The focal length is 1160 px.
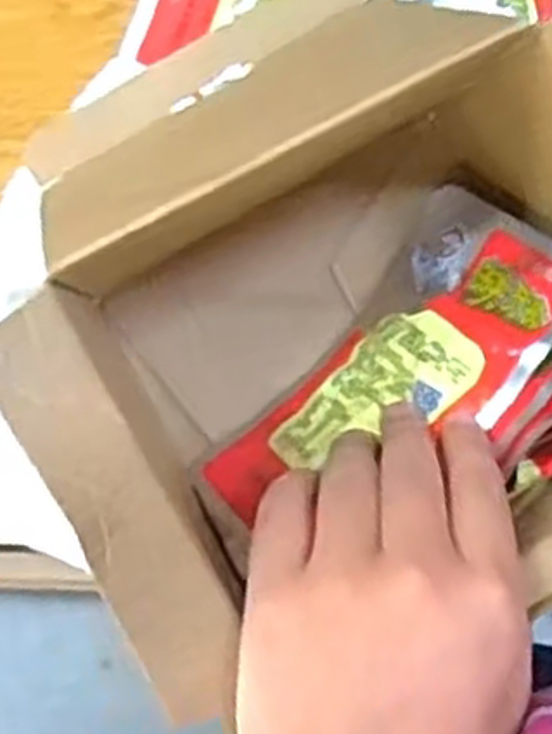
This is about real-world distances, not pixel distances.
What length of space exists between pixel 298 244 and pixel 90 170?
0.272ft

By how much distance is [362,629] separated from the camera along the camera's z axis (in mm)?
295

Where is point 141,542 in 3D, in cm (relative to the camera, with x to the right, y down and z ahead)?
(-3.5, 4.6, 30.3)

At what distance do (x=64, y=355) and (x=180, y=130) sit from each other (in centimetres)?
15.1

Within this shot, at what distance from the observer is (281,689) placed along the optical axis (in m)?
0.30

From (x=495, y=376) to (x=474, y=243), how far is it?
0.192ft

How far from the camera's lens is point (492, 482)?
0.33 m

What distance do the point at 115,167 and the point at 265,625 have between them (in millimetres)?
197

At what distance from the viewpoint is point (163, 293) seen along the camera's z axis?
44.2cm

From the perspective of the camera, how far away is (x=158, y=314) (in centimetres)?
44.1

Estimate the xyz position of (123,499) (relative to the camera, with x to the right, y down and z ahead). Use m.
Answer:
(-0.040, 0.035, 0.304)

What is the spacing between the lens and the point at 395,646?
29.2 centimetres

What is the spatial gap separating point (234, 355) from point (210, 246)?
4.3 cm

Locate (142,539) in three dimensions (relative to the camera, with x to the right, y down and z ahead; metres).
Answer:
(-0.035, 0.045, 0.303)

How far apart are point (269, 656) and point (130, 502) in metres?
0.05

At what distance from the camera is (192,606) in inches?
12.02

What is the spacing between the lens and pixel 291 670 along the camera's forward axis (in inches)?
11.77

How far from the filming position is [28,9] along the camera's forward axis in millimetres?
490
